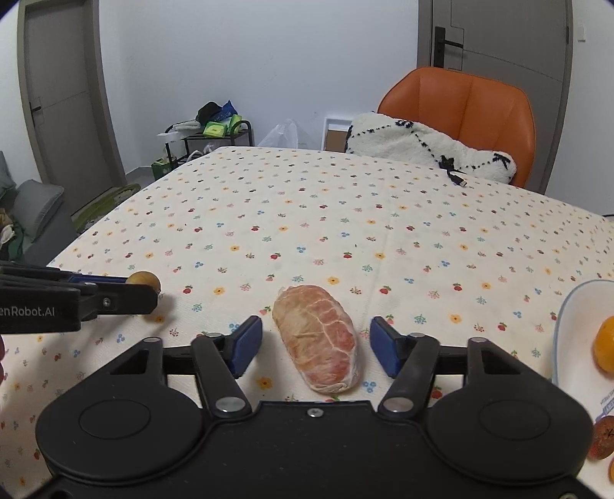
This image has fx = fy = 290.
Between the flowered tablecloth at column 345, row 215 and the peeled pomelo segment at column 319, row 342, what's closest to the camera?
The peeled pomelo segment.

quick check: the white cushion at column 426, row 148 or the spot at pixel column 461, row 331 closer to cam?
The spot at pixel column 461, row 331.

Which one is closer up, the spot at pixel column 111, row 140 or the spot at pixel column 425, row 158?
The spot at pixel column 425, row 158.

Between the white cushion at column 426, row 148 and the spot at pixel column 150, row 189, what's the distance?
~61.6 centimeters.

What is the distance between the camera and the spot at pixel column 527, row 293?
~17.9 centimeters.

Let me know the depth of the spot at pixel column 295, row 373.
~14.4 centimeters.

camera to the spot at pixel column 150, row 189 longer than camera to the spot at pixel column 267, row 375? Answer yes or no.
Yes.

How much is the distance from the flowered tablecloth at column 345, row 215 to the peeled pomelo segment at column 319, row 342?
~15.2 centimeters.

